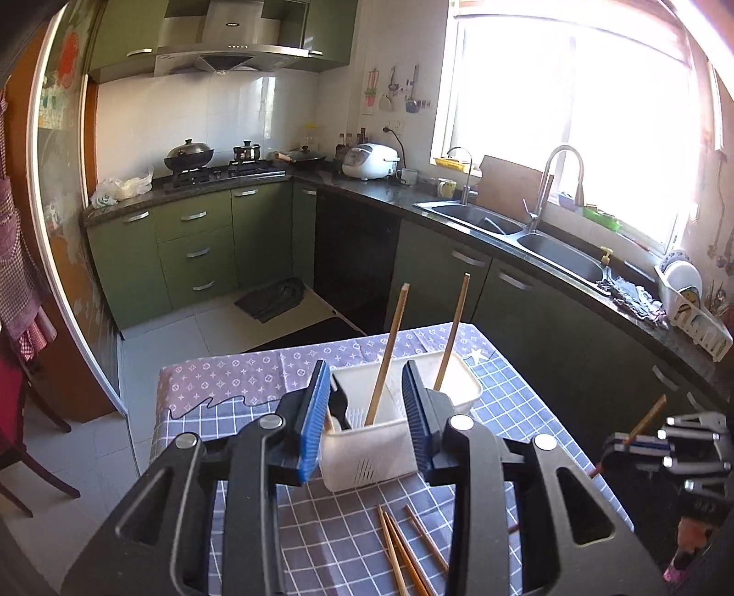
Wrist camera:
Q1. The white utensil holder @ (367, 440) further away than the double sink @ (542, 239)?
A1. nope

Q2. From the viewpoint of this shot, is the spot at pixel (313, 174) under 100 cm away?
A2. nope

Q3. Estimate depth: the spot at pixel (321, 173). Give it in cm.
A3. The spot at pixel (321, 173) sits about 160.4 cm away.

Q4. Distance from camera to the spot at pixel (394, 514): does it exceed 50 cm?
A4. nope

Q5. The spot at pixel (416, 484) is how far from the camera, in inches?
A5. Maybe 11.2 in.

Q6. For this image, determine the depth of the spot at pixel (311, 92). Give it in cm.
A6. 182.4 cm, roughly.

